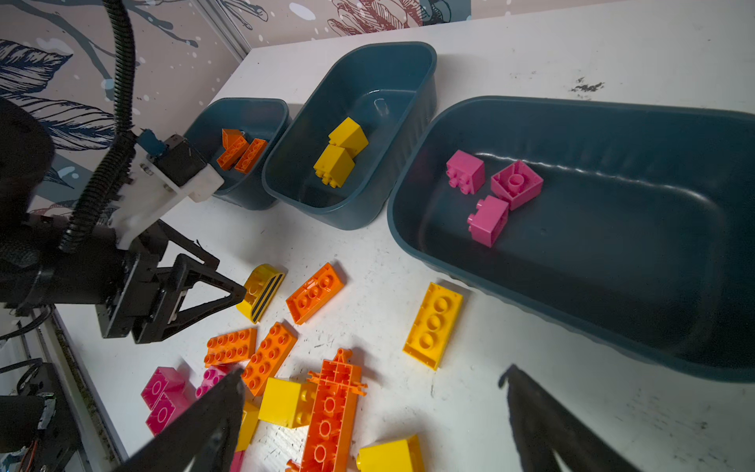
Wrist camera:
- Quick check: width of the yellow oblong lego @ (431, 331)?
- It measures about 3.3 cm.
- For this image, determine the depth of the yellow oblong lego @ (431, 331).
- That's 23.2 cm.
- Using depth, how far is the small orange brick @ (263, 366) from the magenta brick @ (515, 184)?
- ~31.2 cm
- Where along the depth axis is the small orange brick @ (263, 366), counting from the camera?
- Maybe 28.1 cm.
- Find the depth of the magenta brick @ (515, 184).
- About 26.0 cm.
